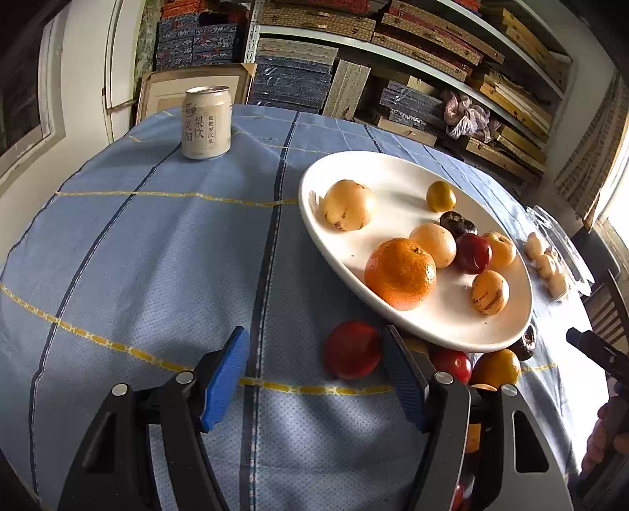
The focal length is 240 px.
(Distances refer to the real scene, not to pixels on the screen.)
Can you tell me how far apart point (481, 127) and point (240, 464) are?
1.535 meters

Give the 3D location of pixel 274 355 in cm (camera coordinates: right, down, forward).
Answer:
(-2.4, 5.1, 13.1)

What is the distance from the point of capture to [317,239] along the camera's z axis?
0.484 ft

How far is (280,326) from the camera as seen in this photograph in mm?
144

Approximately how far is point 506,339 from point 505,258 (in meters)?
0.115

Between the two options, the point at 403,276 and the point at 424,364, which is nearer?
the point at 424,364

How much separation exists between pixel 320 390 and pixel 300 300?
0.198 ft

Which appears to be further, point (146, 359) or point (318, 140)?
point (318, 140)

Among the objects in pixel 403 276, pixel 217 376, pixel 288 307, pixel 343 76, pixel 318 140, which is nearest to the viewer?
pixel 217 376

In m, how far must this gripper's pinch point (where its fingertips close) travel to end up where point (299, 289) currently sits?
0.041

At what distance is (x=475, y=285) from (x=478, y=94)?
1.372 meters

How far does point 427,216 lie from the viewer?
0.846 feet

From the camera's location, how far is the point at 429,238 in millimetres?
182

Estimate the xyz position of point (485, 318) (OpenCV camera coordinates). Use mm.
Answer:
(147, 45, 168)

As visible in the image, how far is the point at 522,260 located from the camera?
202 millimetres

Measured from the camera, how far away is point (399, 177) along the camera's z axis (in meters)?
0.281

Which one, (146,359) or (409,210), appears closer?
(146,359)

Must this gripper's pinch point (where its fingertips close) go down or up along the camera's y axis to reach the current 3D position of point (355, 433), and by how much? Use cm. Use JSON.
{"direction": "down", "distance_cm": 5.6}

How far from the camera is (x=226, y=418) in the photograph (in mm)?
101

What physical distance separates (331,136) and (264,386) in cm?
41.7

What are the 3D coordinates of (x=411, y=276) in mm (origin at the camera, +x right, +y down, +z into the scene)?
(55, 5, 130)

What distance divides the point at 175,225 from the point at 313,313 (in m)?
0.137

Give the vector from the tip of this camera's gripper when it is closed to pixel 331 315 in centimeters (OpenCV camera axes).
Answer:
(1.0, -0.4, 2.6)

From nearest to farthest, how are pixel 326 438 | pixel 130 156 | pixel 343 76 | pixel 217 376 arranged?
pixel 217 376
pixel 326 438
pixel 130 156
pixel 343 76

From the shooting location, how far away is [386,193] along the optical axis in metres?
0.264

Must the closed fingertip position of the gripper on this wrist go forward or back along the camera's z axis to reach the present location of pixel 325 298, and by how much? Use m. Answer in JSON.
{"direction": "forward", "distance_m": 0.033}

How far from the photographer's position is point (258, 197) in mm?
223
